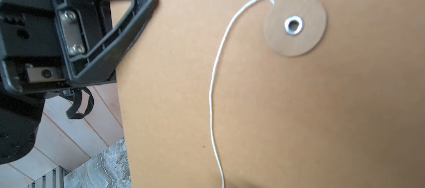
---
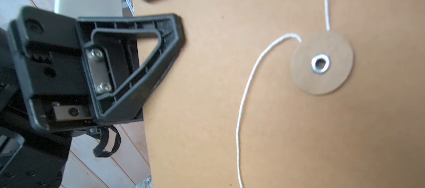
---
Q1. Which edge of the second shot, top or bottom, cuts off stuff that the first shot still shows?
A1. Bottom

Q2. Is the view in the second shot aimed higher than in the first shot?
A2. Yes

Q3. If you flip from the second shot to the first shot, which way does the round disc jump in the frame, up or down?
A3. Up

